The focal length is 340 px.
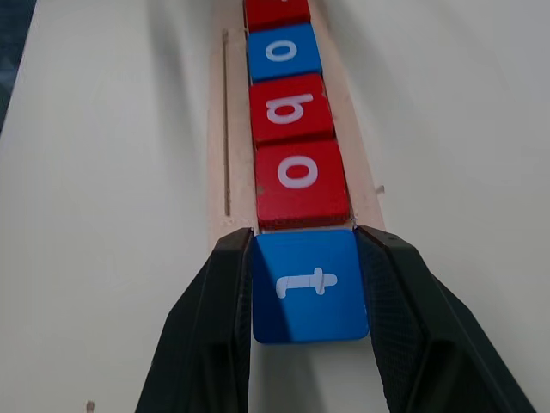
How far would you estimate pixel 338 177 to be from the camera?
0.112 m

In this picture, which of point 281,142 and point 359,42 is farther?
point 359,42

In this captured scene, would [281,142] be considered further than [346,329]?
Yes

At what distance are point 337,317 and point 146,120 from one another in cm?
12.8

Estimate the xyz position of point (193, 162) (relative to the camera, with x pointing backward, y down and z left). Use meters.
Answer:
(-0.146, -0.019, 0.033)

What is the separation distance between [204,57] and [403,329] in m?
0.159

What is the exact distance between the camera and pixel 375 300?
0.082m

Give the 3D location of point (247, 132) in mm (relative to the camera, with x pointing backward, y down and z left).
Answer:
(-137, -30, 9)

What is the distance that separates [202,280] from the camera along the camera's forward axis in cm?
7.2

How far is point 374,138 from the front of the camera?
138 mm

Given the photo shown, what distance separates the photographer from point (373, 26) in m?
0.169

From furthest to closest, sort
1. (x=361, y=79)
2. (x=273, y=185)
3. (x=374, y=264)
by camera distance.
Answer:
1. (x=361, y=79)
2. (x=273, y=185)
3. (x=374, y=264)

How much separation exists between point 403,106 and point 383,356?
107mm

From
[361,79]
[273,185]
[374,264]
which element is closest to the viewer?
[374,264]

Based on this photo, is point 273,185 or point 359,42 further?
point 359,42

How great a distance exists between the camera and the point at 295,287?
0.092m

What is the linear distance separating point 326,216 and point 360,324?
0.114ft

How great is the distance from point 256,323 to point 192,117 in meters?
0.104

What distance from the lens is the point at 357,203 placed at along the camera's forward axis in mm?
122

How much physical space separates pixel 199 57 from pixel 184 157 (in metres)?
0.062

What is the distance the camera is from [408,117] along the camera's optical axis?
14.2 centimetres

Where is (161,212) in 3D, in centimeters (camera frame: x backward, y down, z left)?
(-13.8, 0.2, 4.4)

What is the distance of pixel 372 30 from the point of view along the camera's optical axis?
167mm
